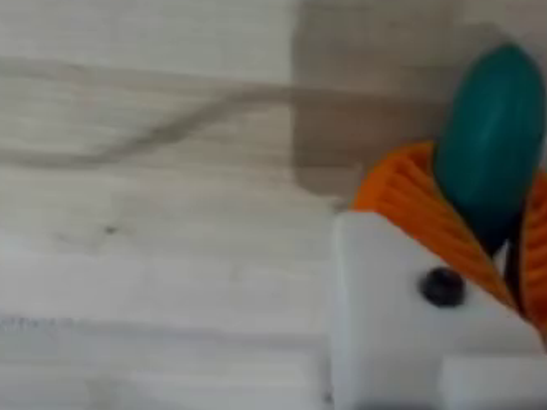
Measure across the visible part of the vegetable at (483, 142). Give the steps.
Physical size ≈ 3.0 cm
Endpoints: (443, 129), (539, 161)
Apparent size = sqrt((539 - 443)^2 + (161 - 129)^2) = 101 px
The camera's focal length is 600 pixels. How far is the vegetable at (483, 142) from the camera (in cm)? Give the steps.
Distance = focal length * physical size / apparent size = 600 * 3.0 / 101 = 17.8 cm
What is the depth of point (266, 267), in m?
0.24
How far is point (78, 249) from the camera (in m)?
0.23
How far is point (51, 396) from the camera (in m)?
0.31
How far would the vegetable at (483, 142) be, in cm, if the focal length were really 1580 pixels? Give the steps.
Distance = focal length * physical size / apparent size = 1580 * 3.0 / 101 = 46.9 cm
